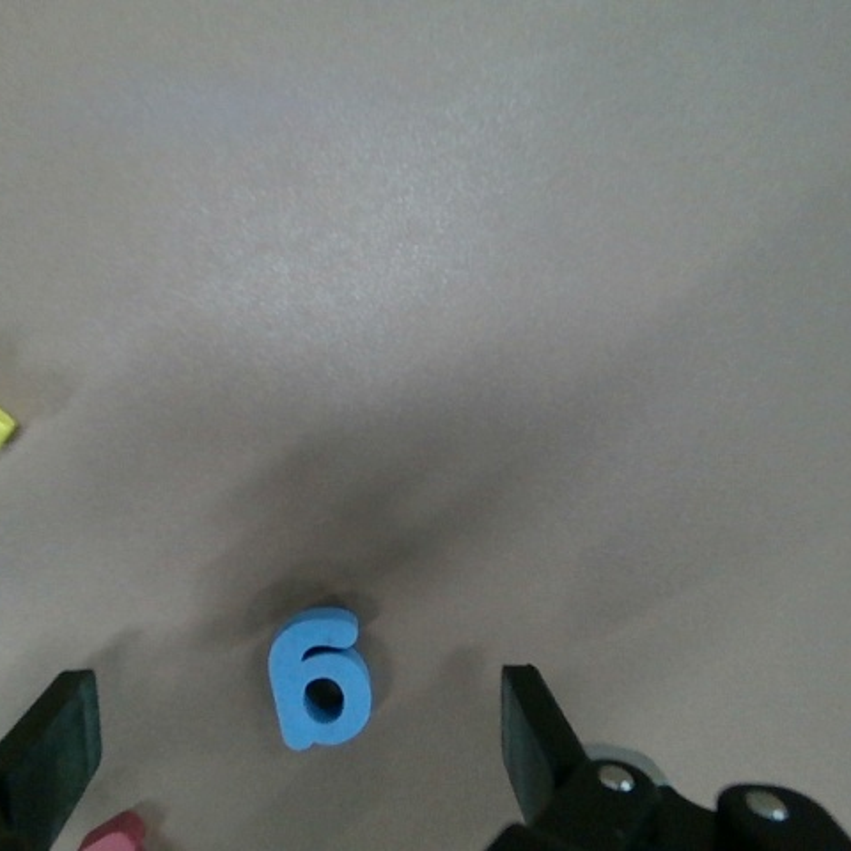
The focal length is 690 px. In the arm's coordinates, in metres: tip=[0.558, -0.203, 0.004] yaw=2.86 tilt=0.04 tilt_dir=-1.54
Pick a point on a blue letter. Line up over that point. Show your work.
Blue letter: pixel (320, 678)
Going straight down, the gripper lands at: (301, 674)
Error right in the picture ≈ 0.004 m
Error up in the picture ≈ -0.001 m
Picture right, in the arm's axes = (cos(yaw), sin(yaw)) = (cos(2.86), sin(2.86)) = (-0.961, 0.278)
Picture up, in the arm's axes = (-sin(yaw), cos(yaw)) = (-0.278, -0.961)
Move = error right × picture right + error up × picture up = 0.004 × (-0.961, 0.278) + (-0.001) × (-0.278, -0.961) = (-0.004, 0.002) m
Target = tip + move = (0.558, -0.203) + (-0.004, 0.002) = (0.554, -0.201) m
Length of the move = √((-0.004)² + 0.002²) = 0.004 m
Lined up before moving (within 0.02 m)? 0.004 < 0.02, so yes
